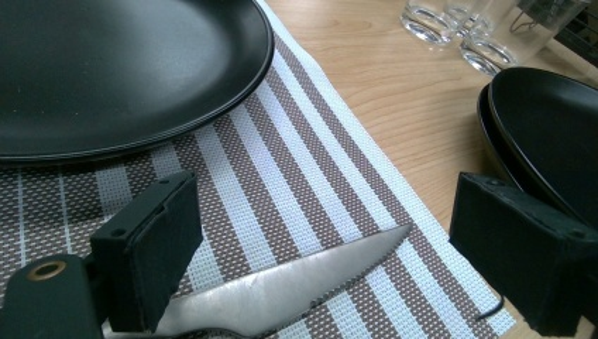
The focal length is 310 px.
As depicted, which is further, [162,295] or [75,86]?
[75,86]

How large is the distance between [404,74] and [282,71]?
0.381 ft

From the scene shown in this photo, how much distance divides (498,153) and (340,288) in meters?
0.124

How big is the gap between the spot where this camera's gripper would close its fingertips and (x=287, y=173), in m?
0.049

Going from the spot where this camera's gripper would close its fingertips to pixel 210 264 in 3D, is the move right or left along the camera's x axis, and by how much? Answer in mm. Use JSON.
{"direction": "left", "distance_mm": 44}

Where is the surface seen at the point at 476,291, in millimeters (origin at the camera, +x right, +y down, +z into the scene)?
(86, 59, 147)

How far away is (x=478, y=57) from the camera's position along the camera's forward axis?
1.030ft

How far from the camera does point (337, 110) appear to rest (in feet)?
0.671

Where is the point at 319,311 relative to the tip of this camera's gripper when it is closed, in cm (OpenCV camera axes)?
(-0.1, 4.9, 0.8)

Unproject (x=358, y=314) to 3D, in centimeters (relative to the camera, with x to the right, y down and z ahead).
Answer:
(2.5, 5.9, 12.4)

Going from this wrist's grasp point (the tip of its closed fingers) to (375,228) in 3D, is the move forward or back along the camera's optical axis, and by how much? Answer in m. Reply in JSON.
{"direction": "forward", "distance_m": 0.040}

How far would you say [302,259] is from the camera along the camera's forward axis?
130 millimetres

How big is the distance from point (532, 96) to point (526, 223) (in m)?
0.241

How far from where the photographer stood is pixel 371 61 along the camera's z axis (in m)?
0.262

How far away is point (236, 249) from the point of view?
0.127 meters

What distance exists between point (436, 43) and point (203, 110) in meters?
0.292

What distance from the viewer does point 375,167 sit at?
18.1 centimetres

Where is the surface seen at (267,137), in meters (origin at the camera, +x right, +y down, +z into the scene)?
(-0.017, -0.018, 0.171)

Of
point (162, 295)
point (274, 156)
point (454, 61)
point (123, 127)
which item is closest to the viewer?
point (162, 295)

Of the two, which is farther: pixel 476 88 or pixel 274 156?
pixel 476 88

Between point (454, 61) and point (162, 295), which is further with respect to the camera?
point (454, 61)

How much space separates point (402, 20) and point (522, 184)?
245 mm

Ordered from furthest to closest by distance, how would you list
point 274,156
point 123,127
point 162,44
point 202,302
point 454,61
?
point 454,61 → point 162,44 → point 274,156 → point 123,127 → point 202,302

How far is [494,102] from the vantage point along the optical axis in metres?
0.195

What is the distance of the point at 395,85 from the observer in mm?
249

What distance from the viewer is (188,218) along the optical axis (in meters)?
0.086

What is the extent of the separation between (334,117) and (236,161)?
0.251 ft
